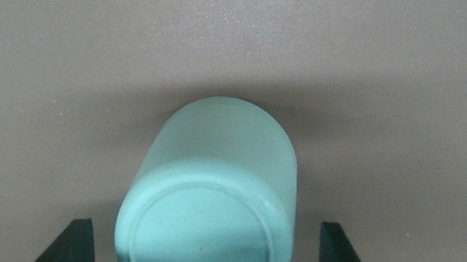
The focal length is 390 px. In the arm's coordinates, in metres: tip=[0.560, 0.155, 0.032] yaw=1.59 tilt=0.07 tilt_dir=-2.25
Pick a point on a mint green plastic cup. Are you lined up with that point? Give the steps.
Mint green plastic cup: pixel (204, 233)
Spot straight below the gripper: (210, 231)
Offset right in the image ≈ 0.003 m
Offset up in the image ≈ 0.021 m
Image right, in the arm's axes = (cos(yaw), sin(yaw)) = (cos(1.59), sin(1.59)) = (-0.019, 1.000)
Image up, in the arm's axes = (-sin(yaw), cos(yaw)) = (-1.000, -0.019)
Move = offset right × image right + offset up × image up = 0.003 × (-0.019, 1.000) + 0.021 × (-1.000, -0.019) = (-0.021, 0.003) m
Target = tip + move = (0.560, 0.155) + (-0.021, 0.003) = (0.539, 0.158) m
Distance to move = √((-0.021)² + 0.003²) = 0.021 m
Lined up (within 0.02 m)? 0.021 ≥ 0.02, so no
